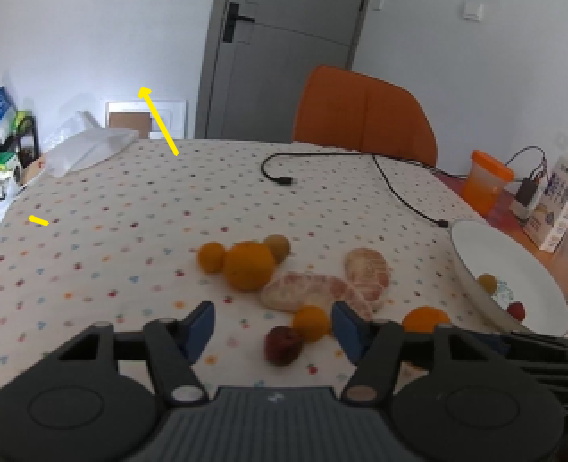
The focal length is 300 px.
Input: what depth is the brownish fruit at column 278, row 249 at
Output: Approximately 9.9 inches.
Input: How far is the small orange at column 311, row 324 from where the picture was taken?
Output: Approximately 7.6 inches.
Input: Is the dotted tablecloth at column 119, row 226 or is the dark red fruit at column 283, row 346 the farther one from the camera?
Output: The dotted tablecloth.
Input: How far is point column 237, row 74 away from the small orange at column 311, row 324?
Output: Approximately 63.8 inches.
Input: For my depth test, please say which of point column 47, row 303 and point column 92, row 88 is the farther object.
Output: Point column 92, row 88.
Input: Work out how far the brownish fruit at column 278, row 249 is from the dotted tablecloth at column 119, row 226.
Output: Approximately 6.1 inches.
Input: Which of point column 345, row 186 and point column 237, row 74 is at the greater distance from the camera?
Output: Point column 237, row 74.
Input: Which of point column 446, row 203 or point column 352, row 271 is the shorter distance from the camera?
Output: Point column 352, row 271.
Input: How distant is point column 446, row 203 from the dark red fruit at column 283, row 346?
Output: Approximately 17.9 inches.
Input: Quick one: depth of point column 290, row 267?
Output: Approximately 10.4 inches.
